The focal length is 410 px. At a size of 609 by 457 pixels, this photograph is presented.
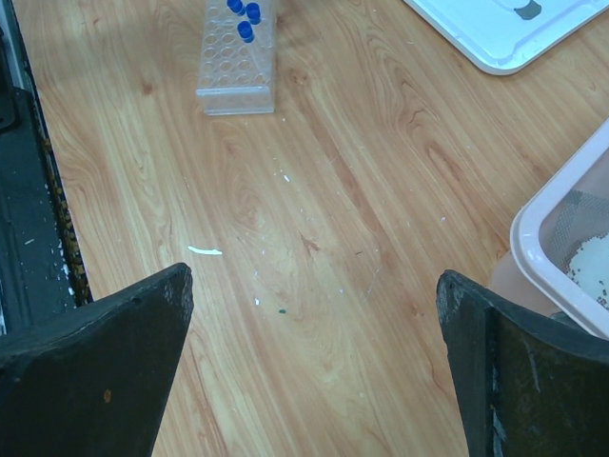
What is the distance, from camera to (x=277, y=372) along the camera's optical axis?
0.35 metres

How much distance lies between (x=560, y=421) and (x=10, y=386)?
0.09 metres

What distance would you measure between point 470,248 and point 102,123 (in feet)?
1.33

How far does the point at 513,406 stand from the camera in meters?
0.08

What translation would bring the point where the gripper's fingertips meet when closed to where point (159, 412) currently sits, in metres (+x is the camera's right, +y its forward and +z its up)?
(-0.047, -0.025, -0.038)

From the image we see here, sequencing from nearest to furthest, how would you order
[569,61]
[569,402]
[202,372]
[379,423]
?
1. [569,402]
2. [379,423]
3. [202,372]
4. [569,61]

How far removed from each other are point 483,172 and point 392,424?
25.0 cm

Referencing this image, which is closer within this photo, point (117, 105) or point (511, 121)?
point (511, 121)

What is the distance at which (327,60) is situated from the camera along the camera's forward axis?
461 millimetres

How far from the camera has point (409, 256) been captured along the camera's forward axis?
375 mm

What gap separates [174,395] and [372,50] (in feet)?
1.33

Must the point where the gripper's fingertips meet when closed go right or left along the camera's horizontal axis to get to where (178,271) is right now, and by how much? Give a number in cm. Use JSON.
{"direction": "left", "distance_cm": 4.5}

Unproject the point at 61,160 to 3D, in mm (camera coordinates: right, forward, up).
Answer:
(-256, 444, 72)

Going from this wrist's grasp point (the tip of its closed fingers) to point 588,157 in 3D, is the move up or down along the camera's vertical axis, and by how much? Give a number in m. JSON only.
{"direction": "up", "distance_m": 0.061}

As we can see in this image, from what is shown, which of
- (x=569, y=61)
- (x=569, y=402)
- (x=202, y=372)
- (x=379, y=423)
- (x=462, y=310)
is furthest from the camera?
(x=569, y=61)

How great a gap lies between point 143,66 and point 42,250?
231 mm

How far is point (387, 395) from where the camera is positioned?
1.106 feet

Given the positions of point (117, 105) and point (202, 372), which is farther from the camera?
point (117, 105)

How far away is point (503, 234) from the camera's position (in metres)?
0.37

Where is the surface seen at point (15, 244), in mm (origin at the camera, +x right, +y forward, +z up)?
(-281, 413, -15)

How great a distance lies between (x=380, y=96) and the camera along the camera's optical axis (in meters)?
0.44

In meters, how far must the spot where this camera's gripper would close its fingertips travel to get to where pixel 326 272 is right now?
0.23

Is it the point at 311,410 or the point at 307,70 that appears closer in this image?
the point at 311,410

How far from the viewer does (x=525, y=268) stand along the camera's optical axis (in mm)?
224

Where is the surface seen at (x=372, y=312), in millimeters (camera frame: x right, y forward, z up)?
(61, 361, -75)

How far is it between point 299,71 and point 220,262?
9.08 inches

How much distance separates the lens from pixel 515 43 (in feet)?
1.42
